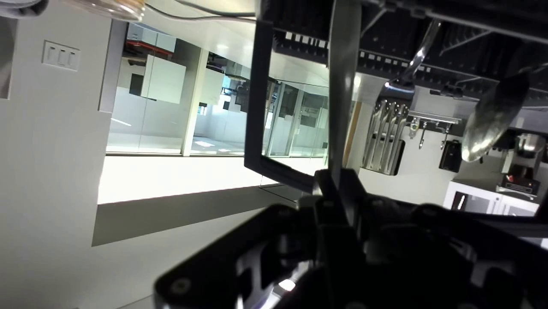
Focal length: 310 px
How broad is the spoon at x=492, y=117? Answer: My estimate is 2.4 cm.
What's the 3D distance the spoon at x=492, y=117 to the fork at x=400, y=90? Answer: Somewhere around 5.6 cm.
What is the distance between the camera and the fork at x=400, y=90? Answer: The camera is 21.5 cm from the fork at x=400, y=90.
Looking at this photo, what's the depth of the spoon at x=492, y=117? Answer: Somewhere near 18.7 cm.
